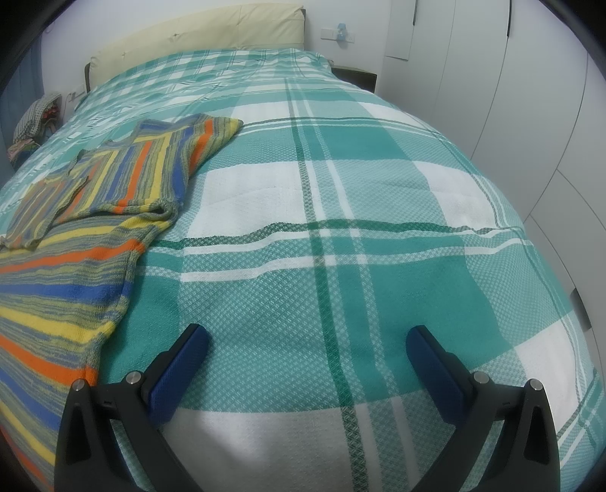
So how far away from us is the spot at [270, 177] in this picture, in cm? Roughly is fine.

16cm

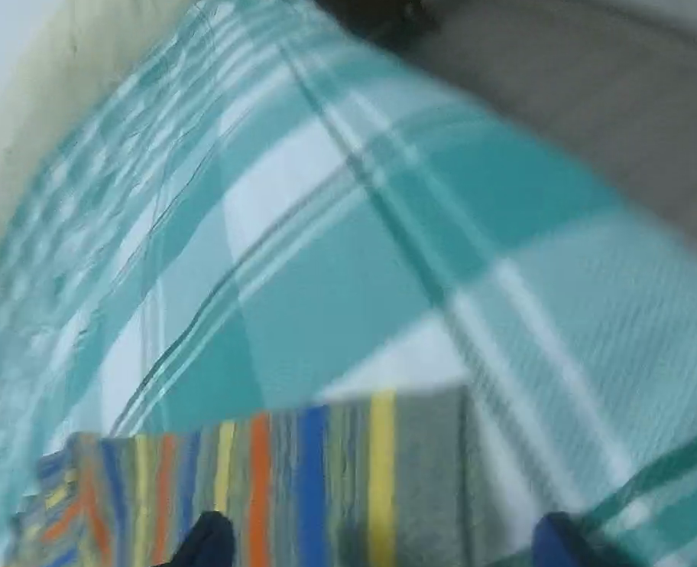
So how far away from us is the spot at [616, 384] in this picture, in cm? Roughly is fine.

9cm

